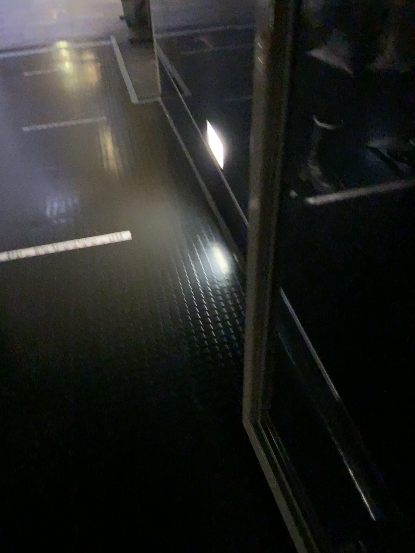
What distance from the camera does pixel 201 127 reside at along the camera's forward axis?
7.59ft

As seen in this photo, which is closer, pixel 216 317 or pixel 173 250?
pixel 216 317

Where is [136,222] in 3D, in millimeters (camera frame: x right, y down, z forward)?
(-337, -230, 2197)

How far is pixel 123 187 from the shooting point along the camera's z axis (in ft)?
8.23

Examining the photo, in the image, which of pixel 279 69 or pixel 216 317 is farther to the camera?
pixel 216 317

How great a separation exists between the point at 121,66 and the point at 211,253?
9.40 feet

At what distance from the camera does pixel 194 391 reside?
1.42m

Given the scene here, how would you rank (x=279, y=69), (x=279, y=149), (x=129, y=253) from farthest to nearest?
(x=129, y=253), (x=279, y=149), (x=279, y=69)

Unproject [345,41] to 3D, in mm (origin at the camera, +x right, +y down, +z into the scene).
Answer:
(144, -238, 475)

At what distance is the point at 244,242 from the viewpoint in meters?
1.79

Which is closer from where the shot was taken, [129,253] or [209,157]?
[129,253]

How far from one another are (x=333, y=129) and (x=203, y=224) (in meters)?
1.51

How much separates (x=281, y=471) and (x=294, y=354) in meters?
0.39

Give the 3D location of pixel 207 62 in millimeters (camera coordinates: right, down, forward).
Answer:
(4, -961, 2119)

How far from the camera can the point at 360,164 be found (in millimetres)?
692

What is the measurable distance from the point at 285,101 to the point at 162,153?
2268mm

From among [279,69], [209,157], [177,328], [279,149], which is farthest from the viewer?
[209,157]

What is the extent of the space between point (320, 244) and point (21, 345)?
1.28 meters

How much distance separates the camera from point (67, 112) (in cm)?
348

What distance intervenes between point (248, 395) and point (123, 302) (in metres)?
0.80

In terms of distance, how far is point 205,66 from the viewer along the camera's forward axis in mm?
2156

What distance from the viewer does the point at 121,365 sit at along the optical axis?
1.52m

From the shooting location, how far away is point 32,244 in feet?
6.83
